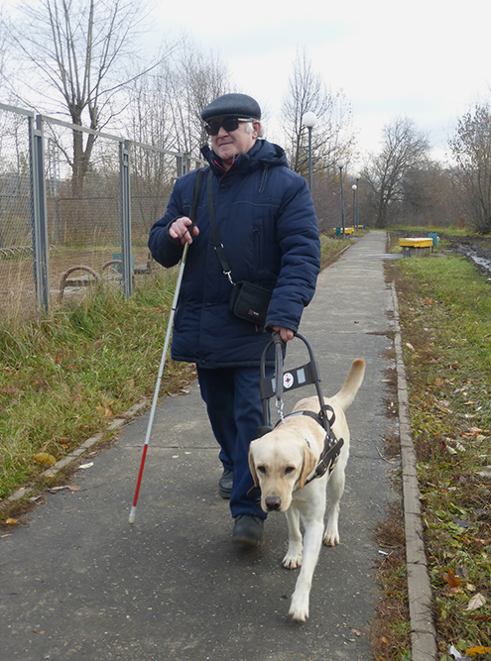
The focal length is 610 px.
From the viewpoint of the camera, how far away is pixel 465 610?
2.70 meters

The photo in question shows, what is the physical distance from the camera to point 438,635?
8.51 ft

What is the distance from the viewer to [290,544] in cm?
315

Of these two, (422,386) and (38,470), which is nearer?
(38,470)

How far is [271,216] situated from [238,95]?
67 centimetres

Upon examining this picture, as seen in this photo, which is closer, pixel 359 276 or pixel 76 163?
pixel 76 163

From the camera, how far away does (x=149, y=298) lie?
30.7 feet

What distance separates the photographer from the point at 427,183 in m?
77.7

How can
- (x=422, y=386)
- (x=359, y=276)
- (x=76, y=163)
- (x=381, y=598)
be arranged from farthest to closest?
(x=359, y=276)
(x=76, y=163)
(x=422, y=386)
(x=381, y=598)

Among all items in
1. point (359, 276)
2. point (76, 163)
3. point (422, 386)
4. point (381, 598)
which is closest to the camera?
point (381, 598)

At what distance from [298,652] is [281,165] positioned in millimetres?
2361

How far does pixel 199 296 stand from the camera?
344 cm

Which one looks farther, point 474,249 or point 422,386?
point 474,249

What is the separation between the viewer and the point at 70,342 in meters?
7.12

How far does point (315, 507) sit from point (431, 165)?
270 ft

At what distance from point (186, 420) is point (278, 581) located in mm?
2571

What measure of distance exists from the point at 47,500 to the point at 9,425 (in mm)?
1018

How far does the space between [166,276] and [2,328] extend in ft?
13.7

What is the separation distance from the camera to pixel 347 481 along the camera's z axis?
418 centimetres

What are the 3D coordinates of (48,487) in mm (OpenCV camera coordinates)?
(-1316, 1045, 4094)

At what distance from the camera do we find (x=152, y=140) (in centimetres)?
2383

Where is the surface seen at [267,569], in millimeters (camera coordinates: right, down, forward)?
(112, 1222, 3137)

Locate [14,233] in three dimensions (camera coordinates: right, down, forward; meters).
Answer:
(-2.64, -1.11, 7.01)
